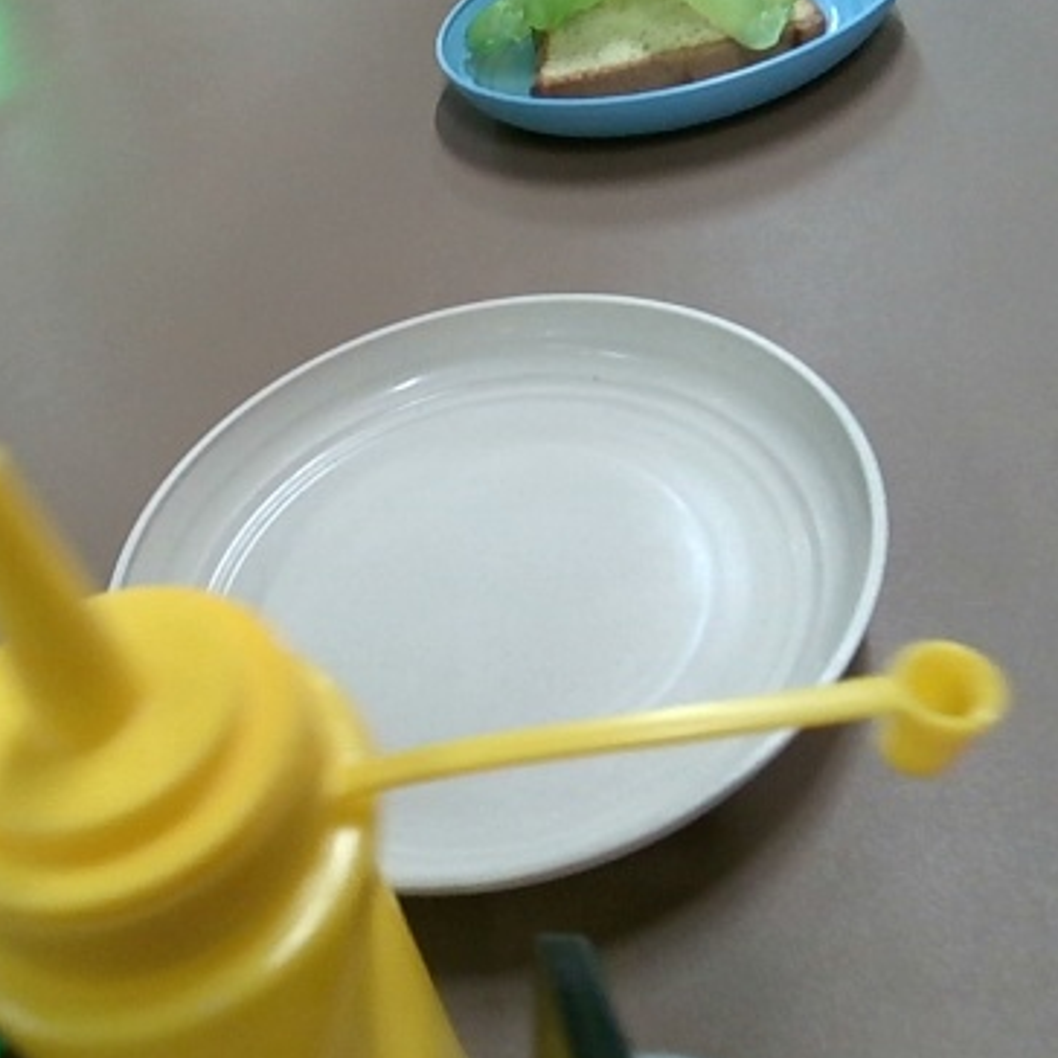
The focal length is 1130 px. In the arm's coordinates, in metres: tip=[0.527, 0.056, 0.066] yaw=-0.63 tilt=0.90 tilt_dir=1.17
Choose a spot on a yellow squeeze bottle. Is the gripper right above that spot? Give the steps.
Yellow squeeze bottle: at (167, 914)
Spot straight below the gripper: (317, 986)
Gap right in the picture ≈ 0.009 m (measured parallel to the ground, though from here the point appears left of the landing spot)
Gap up in the picture ≈ -0.023 m (measured parallel to the ground, though from here the point appears above the landing spot)
Picture right, in the arm's axes = (cos(yaw), sin(yaw)) = (cos(-0.63), sin(-0.63)) = (0.808, -0.589)
Picture up, in the arm's axes = (-sin(yaw), cos(yaw)) = (0.589, 0.808)
Move = gap right × picture right + gap up × picture up = 0.009 × (0.808, -0.589) + (-0.023) × (0.589, 0.808) = (-0.006, -0.024) m
Target = tip + move = (0.527, 0.056) + (-0.006, -0.024) = (0.521, 0.032) m
Distance to move = √((-0.006)² + (-0.024)²) = 0.025 m
Lined up (within 0.02 m)? 0.025 ≥ 0.02, so no
